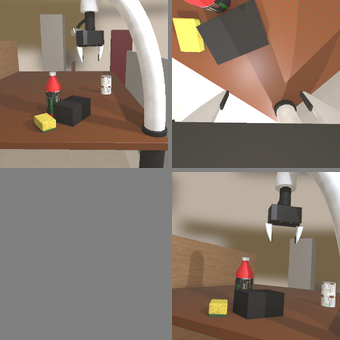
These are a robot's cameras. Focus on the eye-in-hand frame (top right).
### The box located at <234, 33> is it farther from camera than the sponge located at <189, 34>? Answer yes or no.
No.

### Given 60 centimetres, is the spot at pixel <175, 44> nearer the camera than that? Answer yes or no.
Yes.

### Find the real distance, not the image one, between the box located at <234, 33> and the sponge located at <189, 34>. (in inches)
5.5 inches.

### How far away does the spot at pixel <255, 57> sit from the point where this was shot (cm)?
36.2 centimetres.

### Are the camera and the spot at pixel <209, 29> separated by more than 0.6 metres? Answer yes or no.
No.

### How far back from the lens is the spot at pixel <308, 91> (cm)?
42.6 centimetres.

